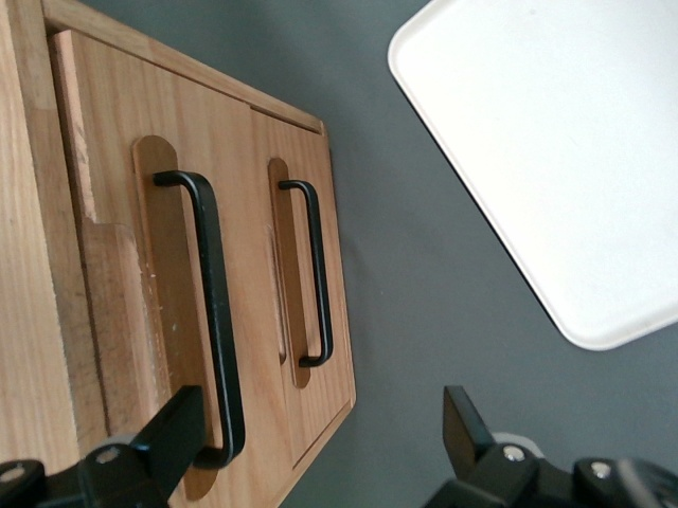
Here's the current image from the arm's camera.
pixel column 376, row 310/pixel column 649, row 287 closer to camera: pixel column 649, row 287
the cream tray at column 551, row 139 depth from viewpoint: 39.5cm
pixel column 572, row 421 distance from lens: 41.8cm
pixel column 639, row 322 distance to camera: 38.4cm
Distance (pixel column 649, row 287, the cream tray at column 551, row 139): 16.7cm
